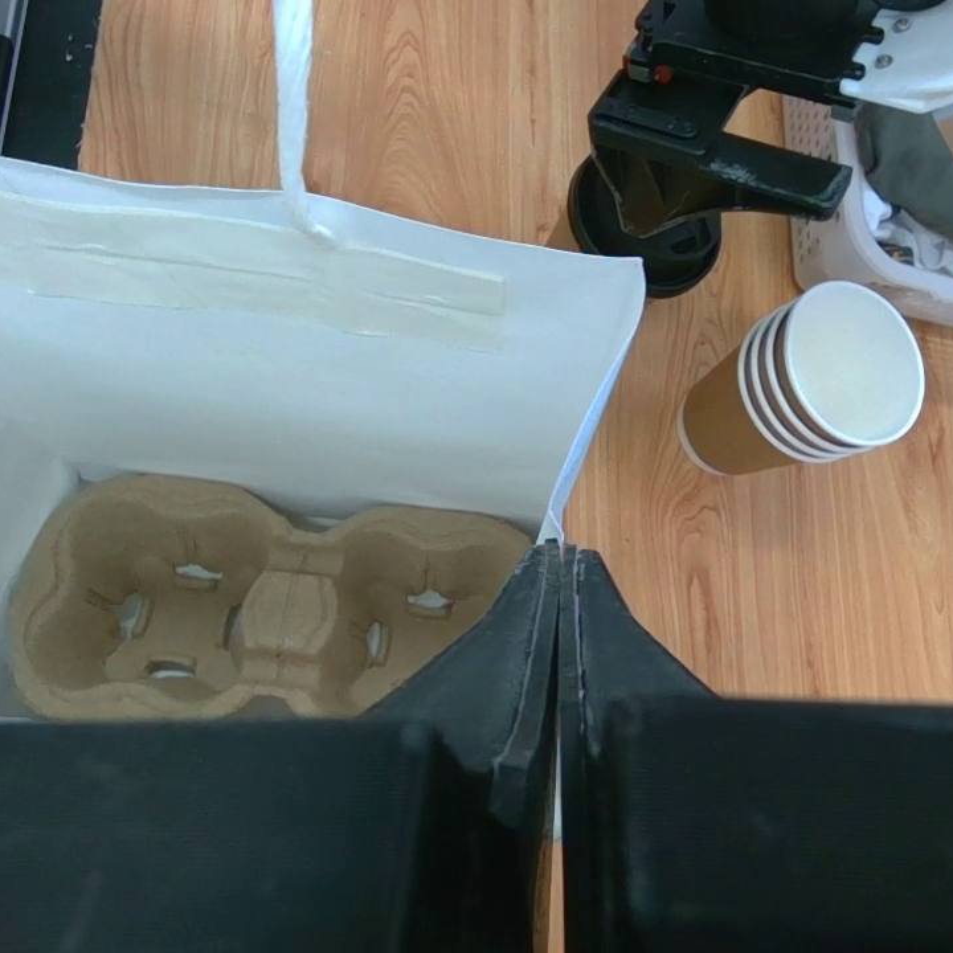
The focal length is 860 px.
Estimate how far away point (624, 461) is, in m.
0.521
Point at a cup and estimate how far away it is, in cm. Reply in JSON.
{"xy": [806, 399], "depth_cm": 41.8}
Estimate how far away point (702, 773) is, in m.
0.033
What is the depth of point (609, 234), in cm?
43.4
